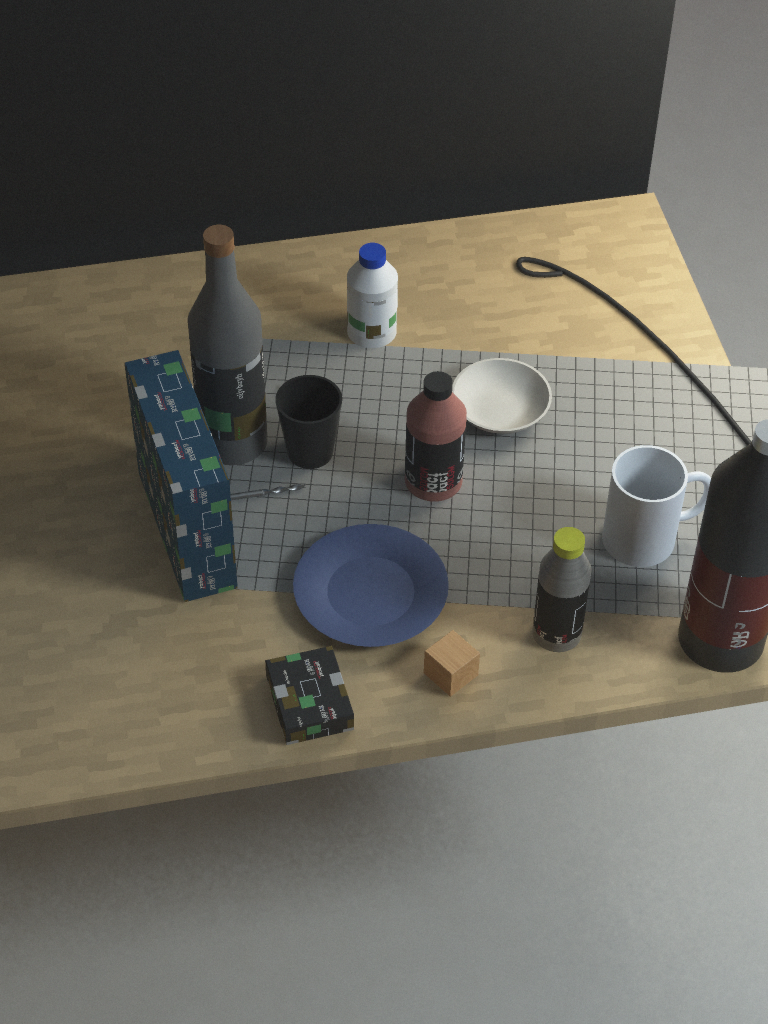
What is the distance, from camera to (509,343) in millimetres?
2231

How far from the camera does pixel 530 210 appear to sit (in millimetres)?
2381

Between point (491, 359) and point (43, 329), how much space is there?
1.716 ft

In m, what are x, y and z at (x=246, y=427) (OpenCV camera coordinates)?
(-0.148, -0.091, 2.064)

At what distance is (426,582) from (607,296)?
486mm

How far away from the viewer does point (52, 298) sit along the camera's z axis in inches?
89.39

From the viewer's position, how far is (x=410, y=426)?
2.006 m

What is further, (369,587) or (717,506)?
(369,587)

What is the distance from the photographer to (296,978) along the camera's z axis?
239.2 cm

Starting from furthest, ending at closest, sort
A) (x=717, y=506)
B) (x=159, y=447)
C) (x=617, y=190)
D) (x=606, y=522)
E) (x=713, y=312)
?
1. (x=713, y=312)
2. (x=617, y=190)
3. (x=606, y=522)
4. (x=159, y=447)
5. (x=717, y=506)

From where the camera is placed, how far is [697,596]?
187.6 cm

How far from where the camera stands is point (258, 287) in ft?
7.501

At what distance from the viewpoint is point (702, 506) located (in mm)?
2021

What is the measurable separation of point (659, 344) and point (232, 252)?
1.868 ft

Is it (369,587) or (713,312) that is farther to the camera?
(713,312)

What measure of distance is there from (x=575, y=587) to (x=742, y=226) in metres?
1.601

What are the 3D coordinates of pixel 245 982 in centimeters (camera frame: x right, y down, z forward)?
(-17.2, 58.4, 238.8)
